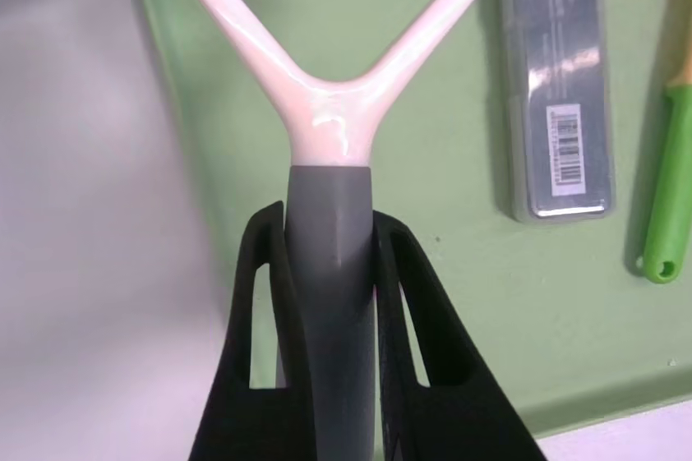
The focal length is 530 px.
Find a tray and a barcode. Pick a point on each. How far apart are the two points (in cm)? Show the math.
Tray: at (604, 344), depth ≈ 21.7 cm
Barcode: at (564, 114), depth ≈ 19.8 cm
Difference across the image ≈ 9.4 cm
Depth difference = 21.7 − 19.8 = 1.9 cm
Straight-line distance = √(difference across the image² + depth difference²) = √(9.4² + 1.9²) = 9.6 cm
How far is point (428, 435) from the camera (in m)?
0.074
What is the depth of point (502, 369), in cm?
21.9
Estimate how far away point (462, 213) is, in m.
0.215
